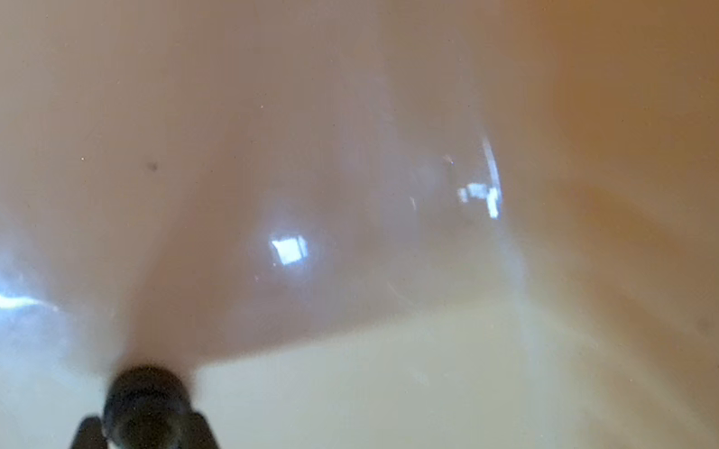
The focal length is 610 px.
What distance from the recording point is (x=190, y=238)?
99mm

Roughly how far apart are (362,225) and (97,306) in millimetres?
46

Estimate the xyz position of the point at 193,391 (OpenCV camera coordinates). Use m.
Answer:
(-0.030, 0.028, 0.113)

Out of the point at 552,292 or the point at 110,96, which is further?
the point at 552,292

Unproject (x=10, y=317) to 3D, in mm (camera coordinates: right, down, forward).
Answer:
(-58, 17, 96)

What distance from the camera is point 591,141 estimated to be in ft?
0.324

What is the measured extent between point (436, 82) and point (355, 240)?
27 millimetres

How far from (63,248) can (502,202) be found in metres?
0.071

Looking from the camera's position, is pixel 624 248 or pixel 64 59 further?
pixel 624 248

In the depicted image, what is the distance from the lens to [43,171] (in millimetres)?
86

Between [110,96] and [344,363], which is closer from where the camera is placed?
[110,96]

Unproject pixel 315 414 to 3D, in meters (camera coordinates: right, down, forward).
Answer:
(-0.010, 0.032, 0.122)

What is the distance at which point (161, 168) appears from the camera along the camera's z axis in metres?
0.092

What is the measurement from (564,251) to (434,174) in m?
0.023

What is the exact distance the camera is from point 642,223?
0.098m

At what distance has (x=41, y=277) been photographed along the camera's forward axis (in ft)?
0.309

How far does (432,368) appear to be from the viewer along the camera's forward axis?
12.4 centimetres

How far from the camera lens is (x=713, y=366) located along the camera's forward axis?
0.328ft

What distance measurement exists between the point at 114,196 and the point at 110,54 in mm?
22

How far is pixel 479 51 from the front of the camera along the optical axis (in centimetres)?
9.9
